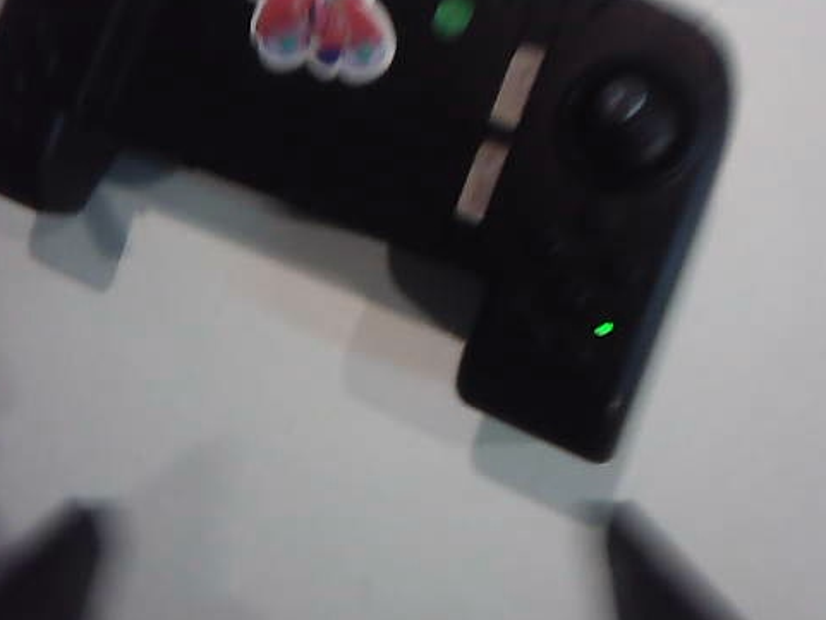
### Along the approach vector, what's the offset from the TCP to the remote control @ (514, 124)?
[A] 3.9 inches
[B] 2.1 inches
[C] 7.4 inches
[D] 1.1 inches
[A] 3.9 inches

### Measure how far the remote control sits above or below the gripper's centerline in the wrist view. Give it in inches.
0.4 inches up

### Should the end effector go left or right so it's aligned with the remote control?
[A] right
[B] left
[A] right

